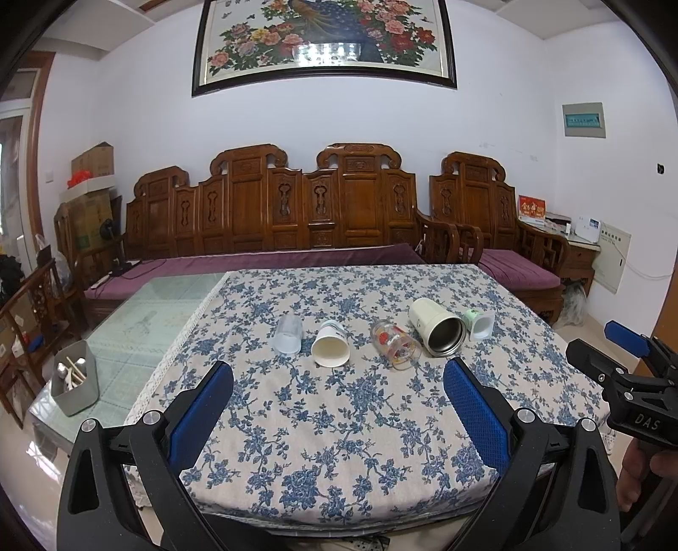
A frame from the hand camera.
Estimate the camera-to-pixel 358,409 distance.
Around 384 mm

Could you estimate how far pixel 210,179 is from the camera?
Around 1445 mm

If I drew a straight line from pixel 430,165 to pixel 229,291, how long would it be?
Around 1433 mm

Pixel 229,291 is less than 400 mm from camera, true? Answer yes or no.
No

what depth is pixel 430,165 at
Around 1487 mm

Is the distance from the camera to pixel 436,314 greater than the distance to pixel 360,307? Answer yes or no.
No

